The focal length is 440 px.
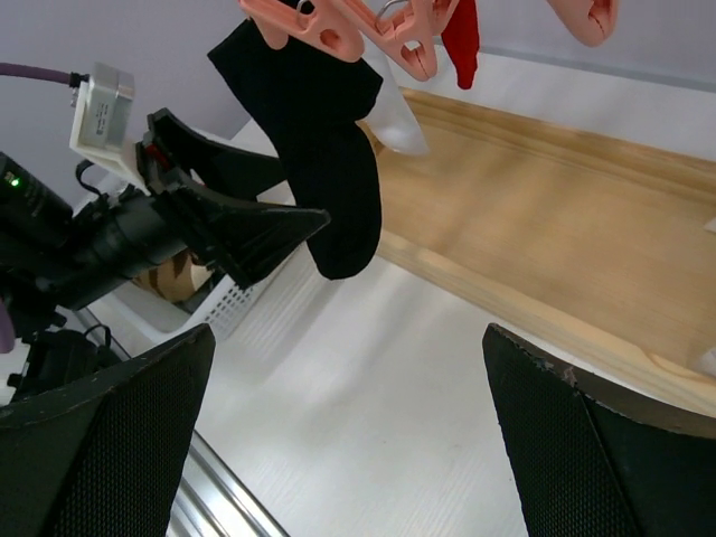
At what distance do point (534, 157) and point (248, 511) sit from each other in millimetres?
538

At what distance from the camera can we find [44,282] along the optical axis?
312 millimetres

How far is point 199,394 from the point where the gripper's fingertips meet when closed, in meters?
0.051

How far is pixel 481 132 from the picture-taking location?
59.5 cm

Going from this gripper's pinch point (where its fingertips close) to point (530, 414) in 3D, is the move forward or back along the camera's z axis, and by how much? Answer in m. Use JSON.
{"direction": "back", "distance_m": 0.038}

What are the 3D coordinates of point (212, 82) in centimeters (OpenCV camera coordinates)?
(-27.1, -35.3, 80.9)

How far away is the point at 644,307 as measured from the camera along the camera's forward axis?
0.433 meters

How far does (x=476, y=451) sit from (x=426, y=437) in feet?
0.161

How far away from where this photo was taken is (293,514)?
0.444 m

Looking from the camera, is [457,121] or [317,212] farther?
[457,121]

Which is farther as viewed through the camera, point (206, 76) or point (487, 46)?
point (206, 76)

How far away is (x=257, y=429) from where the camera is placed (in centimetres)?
50.2

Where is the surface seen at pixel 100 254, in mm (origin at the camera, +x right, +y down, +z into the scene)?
(-184, -13, 310)

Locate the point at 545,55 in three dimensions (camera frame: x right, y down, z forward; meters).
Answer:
(0.286, -0.331, 0.663)

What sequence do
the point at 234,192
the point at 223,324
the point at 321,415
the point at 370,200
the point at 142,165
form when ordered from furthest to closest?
the point at 223,324 > the point at 321,415 > the point at 234,192 > the point at 370,200 > the point at 142,165

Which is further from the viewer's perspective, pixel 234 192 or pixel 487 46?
pixel 487 46

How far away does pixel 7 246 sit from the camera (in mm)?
271

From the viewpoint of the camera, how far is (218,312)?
51.7 centimetres

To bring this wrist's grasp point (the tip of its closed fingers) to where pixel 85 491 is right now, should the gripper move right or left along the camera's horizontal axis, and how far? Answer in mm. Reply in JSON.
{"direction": "left", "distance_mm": 45}

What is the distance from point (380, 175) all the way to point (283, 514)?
0.445 meters

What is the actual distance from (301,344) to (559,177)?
379 mm

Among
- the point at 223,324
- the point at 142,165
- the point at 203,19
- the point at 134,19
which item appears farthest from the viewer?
the point at 203,19

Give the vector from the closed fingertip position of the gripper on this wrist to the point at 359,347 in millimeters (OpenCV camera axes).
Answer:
(6, 68, 365)

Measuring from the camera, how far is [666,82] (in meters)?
0.570

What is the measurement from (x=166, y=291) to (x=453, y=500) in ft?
1.438

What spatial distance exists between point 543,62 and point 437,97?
0.629 ft

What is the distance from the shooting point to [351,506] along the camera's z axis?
1.412 feet
